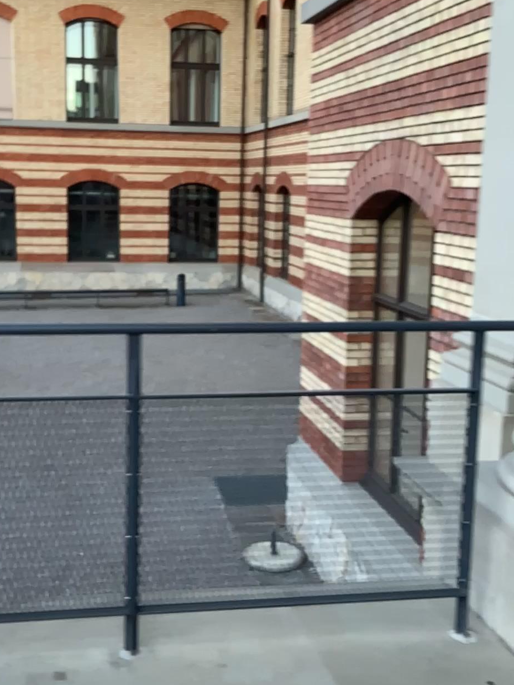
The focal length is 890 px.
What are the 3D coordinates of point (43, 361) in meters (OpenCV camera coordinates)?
(-0.62, 0.05, 2.56)

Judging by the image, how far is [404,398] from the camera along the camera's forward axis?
9.18ft

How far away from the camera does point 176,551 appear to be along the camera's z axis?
275cm

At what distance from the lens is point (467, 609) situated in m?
2.99

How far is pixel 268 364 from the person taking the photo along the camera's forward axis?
2.69m

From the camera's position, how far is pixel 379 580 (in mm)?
2897

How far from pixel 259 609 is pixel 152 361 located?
3.14 ft

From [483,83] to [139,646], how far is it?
342 cm

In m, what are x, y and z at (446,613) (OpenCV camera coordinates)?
(0.62, 0.89, 3.01)

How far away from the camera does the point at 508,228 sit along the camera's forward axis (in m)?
4.57

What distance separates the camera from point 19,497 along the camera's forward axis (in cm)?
260

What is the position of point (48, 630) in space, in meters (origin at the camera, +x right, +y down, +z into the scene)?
(-0.66, 0.91, 2.82)

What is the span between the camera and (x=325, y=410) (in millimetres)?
2743

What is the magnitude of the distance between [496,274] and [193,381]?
8.18ft

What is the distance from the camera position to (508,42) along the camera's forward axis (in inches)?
177
